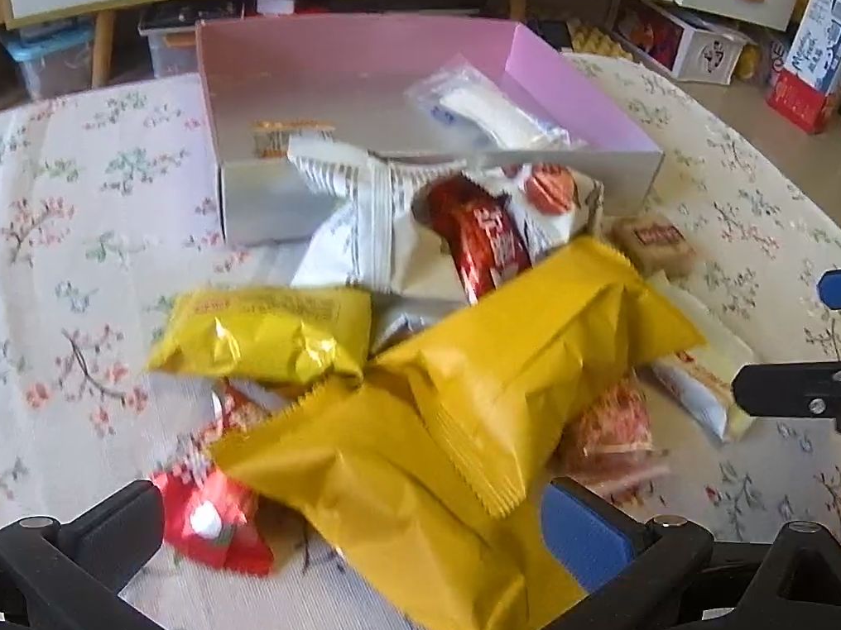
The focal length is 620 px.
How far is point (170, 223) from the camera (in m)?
0.31
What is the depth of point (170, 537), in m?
0.19
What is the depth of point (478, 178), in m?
0.28
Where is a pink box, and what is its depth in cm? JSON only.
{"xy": [341, 70], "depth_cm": 42.8}
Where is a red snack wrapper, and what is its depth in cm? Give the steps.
Location: (487, 250)
Edge pixels: (449, 246), (510, 216)
Apparent span = √((510 − 449)² + (246 − 216)²) = 68 px
True span ≈ 3.1 cm
Depth = focal length × true span / apparent span = 620 × 3.1 / 68 = 28.3 cm
